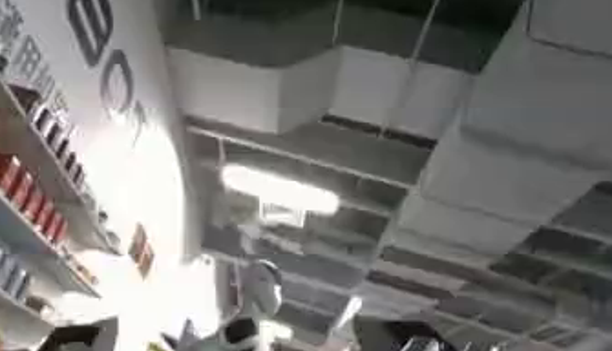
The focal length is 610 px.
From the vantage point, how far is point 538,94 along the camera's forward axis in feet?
12.972

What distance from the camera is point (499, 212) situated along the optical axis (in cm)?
547.1

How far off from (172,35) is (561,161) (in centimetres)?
311.9

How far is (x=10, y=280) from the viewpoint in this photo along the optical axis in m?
2.640

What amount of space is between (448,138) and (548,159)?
0.700 m

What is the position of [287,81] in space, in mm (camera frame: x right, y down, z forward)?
(-166, -754, 4946)

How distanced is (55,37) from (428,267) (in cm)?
535.5

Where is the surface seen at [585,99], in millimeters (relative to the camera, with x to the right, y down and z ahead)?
(1617, -441, 3868)

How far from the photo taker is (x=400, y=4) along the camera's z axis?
4.907 meters

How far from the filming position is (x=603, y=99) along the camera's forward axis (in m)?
3.817

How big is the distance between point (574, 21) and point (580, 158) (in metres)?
1.350

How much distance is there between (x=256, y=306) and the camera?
245.9 centimetres

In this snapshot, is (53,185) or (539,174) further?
(539,174)

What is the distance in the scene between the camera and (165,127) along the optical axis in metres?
5.625

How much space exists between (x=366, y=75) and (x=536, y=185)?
1544 mm

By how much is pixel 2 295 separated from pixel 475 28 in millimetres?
3869

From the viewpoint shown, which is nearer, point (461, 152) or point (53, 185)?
point (53, 185)

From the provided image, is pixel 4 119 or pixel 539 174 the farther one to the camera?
pixel 539 174

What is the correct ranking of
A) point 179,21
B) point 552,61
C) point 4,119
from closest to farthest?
1. point 4,119
2. point 552,61
3. point 179,21

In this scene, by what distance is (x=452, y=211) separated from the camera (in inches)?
226.48

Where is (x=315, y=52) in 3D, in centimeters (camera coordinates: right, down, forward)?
(5.1, -96.7, 487.6)

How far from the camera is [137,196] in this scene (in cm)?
530.4

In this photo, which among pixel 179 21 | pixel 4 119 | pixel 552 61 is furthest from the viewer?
pixel 179 21
